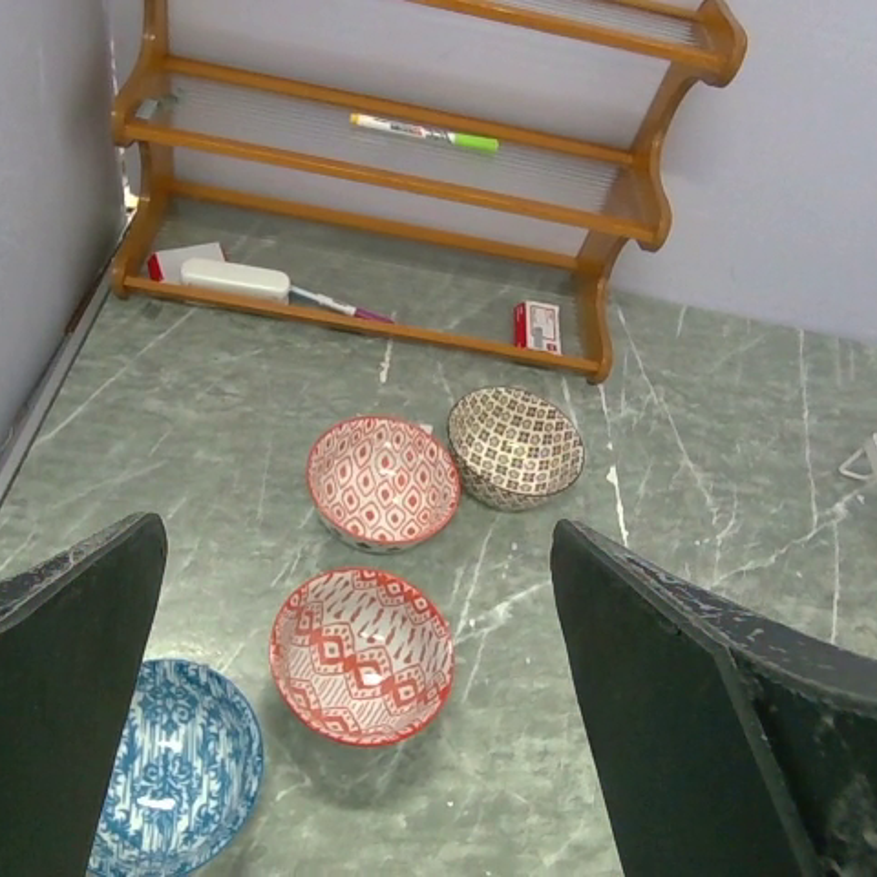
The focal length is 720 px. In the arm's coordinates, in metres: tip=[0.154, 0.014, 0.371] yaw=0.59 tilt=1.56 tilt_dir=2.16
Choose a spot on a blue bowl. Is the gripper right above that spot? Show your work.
Blue bowl: pixel (187, 775)
Going straight down, the gripper lands at: (259, 850)
Offset right in the picture ≈ -0.048 m
Offset up in the picture ≈ 0.037 m
Picture right, in the arm's axes = (cos(yaw), sin(yaw)) = (cos(0.59), sin(0.59)) = (0.831, 0.556)
Picture up, in the arm's axes = (-sin(yaw), cos(yaw)) = (-0.556, 0.831)
Move = offset right × picture right + offset up × picture up = -0.048 × (0.831, 0.556) + 0.037 × (-0.556, 0.831) = (-0.060, 0.004) m
Goal = tip + move = (0.154, 0.014) + (-0.060, 0.004) = (0.094, 0.018) m
Length of the move = √((-0.060)² + 0.004²) = 0.060 m
Lined up (within 0.02 m)? 0.060 ≥ 0.02, so no
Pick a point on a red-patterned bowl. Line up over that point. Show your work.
Red-patterned bowl: pixel (360, 647)
Going straight down, the gripper lands at: (259, 850)
Offset right in the picture ≈ 0.058 m
Offset up in the picture ≈ 0.128 m
Picture right, in the arm's axes = (cos(yaw), sin(yaw)) = (cos(0.59), sin(0.59)) = (0.831, 0.556)
Picture up, in the arm's axes = (-sin(yaw), cos(yaw)) = (-0.556, 0.831)
Move = offset right × picture right + offset up × picture up = 0.058 × (0.831, 0.556) + 0.128 × (-0.556, 0.831) = (-0.023, 0.139) m
Goal = tip + move = (0.154, 0.014) + (-0.023, 0.139) = (0.131, 0.153) m
Length of the move = √((-0.023)² + 0.139²) = 0.141 m
Lined up before moving (within 0.02 m)? 0.141 ≥ 0.02, so no
